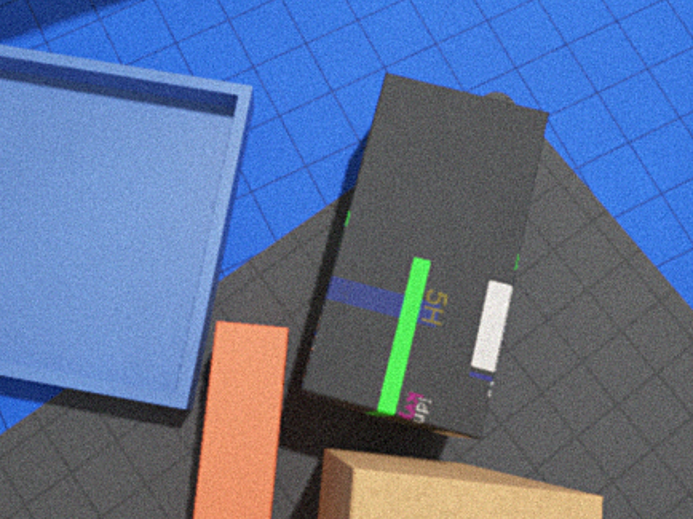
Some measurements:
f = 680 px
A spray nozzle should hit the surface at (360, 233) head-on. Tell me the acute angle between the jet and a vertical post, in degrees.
0

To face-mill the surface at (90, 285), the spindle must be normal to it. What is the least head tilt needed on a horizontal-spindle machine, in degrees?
90

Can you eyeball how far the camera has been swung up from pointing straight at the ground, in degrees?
14

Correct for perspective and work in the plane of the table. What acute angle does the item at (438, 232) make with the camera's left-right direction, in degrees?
76

